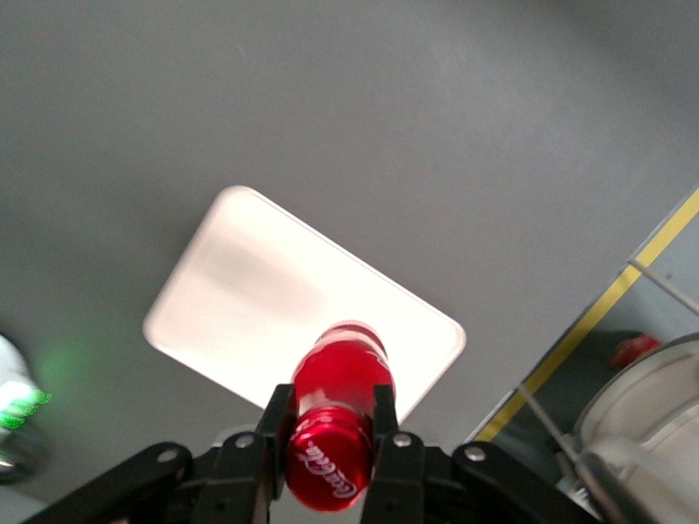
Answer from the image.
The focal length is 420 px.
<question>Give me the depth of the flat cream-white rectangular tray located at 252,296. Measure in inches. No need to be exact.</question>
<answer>about 22 in</answer>
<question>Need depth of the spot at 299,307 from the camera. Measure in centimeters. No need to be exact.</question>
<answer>about 56 cm</answer>
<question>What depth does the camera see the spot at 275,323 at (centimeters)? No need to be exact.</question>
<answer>about 57 cm</answer>
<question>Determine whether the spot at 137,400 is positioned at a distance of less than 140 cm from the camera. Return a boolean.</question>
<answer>true</answer>
